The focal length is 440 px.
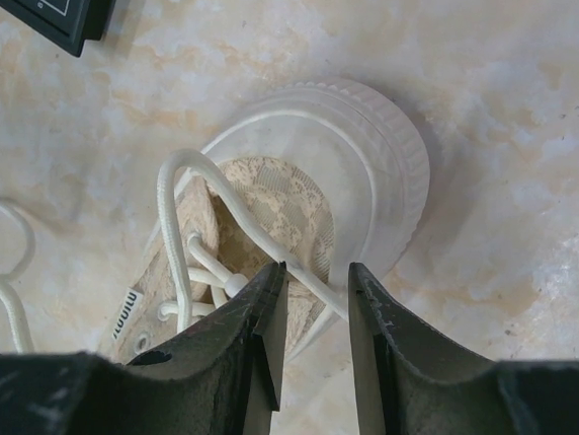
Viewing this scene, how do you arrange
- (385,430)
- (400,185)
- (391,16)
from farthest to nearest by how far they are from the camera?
(391,16) > (400,185) > (385,430)

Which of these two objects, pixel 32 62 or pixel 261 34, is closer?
pixel 261 34

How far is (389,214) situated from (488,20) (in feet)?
0.284

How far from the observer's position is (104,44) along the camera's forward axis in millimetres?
250

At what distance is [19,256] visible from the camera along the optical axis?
0.327 meters

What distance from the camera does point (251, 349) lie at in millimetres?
83

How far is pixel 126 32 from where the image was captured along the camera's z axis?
9.52 inches

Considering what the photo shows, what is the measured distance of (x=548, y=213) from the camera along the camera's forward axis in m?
0.169

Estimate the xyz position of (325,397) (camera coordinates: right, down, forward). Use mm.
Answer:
(20, 97, 237)

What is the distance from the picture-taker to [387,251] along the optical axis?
6.53 inches

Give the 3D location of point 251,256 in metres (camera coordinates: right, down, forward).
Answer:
(-0.015, 0.015, 0.178)

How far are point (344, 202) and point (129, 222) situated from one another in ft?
0.546

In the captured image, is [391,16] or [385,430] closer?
[385,430]

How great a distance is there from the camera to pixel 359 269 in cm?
13.1

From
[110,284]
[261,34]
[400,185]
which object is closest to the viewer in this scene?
[400,185]

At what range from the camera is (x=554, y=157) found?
6.43 inches

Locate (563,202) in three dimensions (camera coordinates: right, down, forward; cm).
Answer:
(10.9, -0.6, 16.5)

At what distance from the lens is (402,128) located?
16.1 cm

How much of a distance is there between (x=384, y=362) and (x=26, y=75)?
0.979ft

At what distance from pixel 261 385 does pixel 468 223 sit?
127 millimetres

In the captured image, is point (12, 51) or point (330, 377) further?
point (12, 51)

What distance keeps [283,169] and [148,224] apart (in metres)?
0.133

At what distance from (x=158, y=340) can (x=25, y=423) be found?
160 mm
